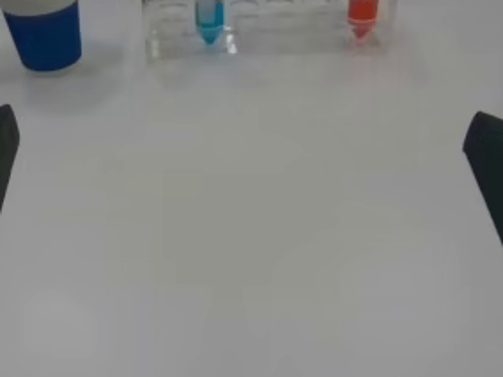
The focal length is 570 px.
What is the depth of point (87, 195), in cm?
41.7
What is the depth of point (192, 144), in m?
0.458
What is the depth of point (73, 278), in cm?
35.8
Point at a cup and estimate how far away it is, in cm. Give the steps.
Position in the image: (38, 36)
Endpoints: (6, 17), (76, 14)
Span in pixels = sqrt((76 - 6)^2 + (17 - 14)^2) = 70 px
True span: about 6.3 cm
Depth = focal length * true span / span in pixels = 570 * 6.3 / 70 = 51.3 cm
